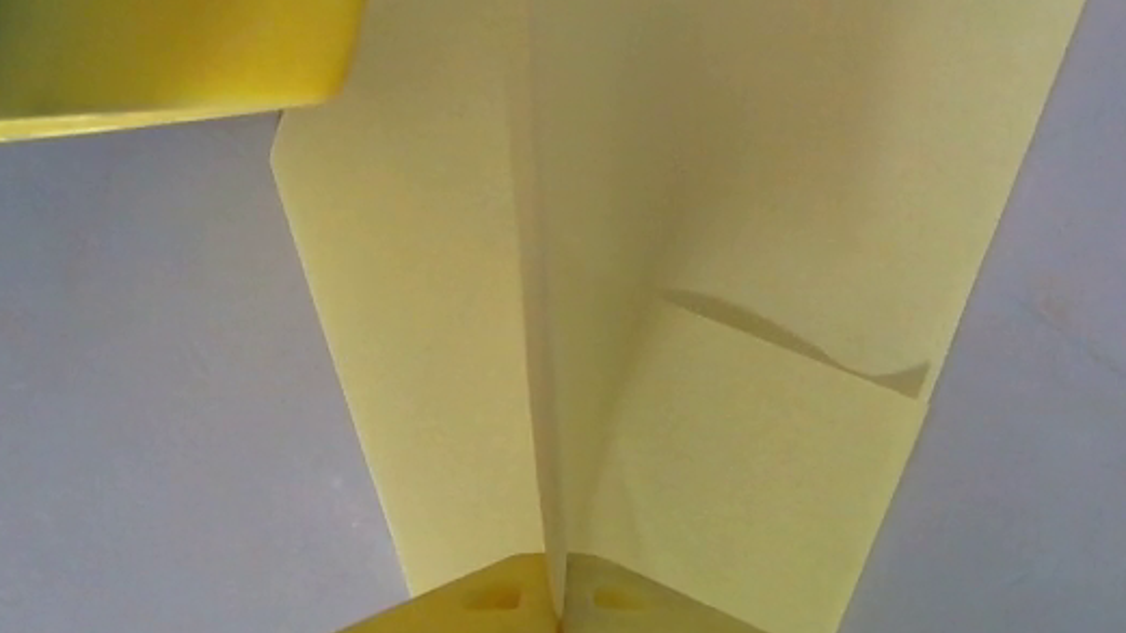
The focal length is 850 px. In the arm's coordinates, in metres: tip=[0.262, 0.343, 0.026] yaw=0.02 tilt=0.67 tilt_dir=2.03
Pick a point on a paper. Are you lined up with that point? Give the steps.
Paper: at (712, 46)
Spot straight below the gripper: (595, 573)
Error right in the image ≈ 0.016 m
Error up in the image ≈ 0.067 m
Image right, in the arm's axes = (cos(yaw), sin(yaw)) = (cos(0.02), sin(0.02)) = (1.000, 0.020)
Image up, in the arm's axes = (-sin(yaw), cos(yaw)) = (-0.020, 1.000)
Move = error right × image right + error up × image up = 0.016 × (1.000, 0.020) + 0.067 × (-0.020, 1.000) = (0.015, 0.067) m
New position = tip + move = (0.262, 0.343) + (0.015, 0.067) = (0.277, 0.410) m
Distance to move = √(0.015² + 0.067²) = 0.069 m
Lined up (within 0.02 m)? 0.069 ≥ 0.02, so no
